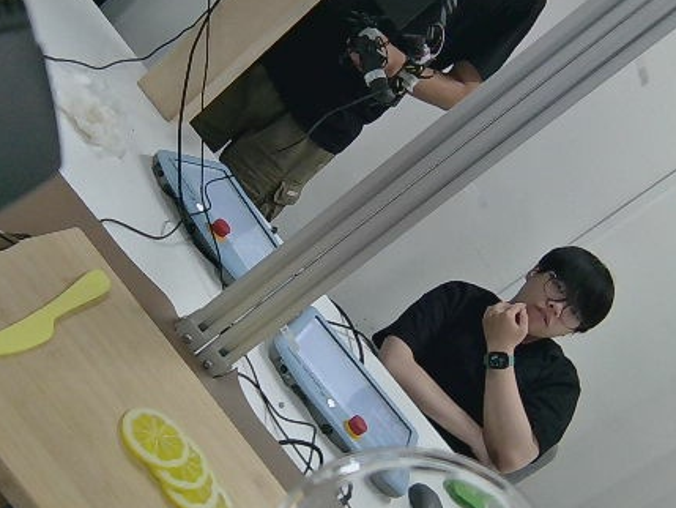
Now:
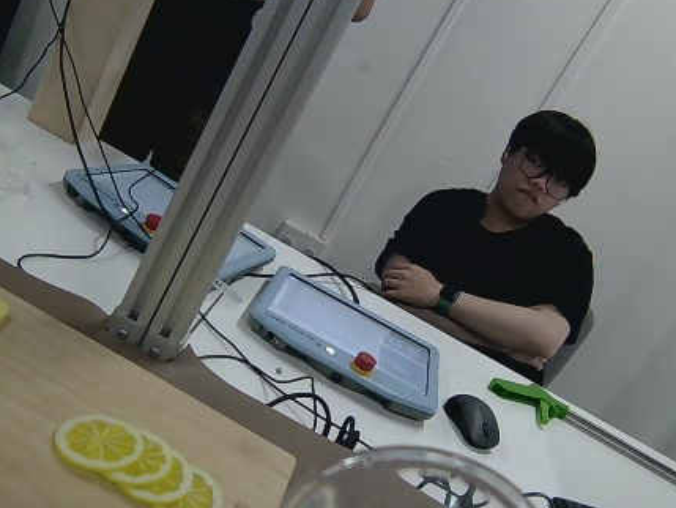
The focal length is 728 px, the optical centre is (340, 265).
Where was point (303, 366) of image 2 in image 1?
[302, 408]
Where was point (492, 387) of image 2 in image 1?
[447, 486]
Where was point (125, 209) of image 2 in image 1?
[199, 205]
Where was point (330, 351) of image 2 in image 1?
[330, 403]
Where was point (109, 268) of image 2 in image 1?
[172, 257]
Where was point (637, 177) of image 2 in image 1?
[640, 334]
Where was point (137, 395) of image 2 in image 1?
[189, 402]
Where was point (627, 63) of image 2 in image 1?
[671, 230]
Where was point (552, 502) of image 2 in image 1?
out of view
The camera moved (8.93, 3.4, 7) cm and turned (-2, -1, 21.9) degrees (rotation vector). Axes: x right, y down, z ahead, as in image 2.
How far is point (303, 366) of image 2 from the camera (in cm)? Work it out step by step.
Match in image 1: (302, 408)
Lens distortion: small
Corrected for the turn = (302, 408) rotated by (2, 1, -21.9) degrees = (366, 384)
Disparity in x = 366 - 303 = 63 px
Pixels from centre = 366 - 340 = 26 px
Depth = (focal length * move right - pixels from centre * move ahead) / disparity = (728 * 8.93 - 26 * 7) / 63 = (6501.04 - 182) / 63 = 6319.04 / 63 = 100.3 cm
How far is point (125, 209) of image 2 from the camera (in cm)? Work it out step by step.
Match in image 1: (199, 205)
Lens distortion: small
Corrected for the turn = (199, 205) rotated by (2, 1, -21.9) degrees = (195, 235)
Disparity in x = 195 - 125 = 70 px
Pixels from centre = 195 - 340 = -145 px
Depth = (focal length * move right - pixels from centre * move ahead) / disparity = (728 * 8.93 - (-145) * 7) / 70 = (6501.04 - (-1015)) / 70 = 7516.04 / 70 = 107.4 cm
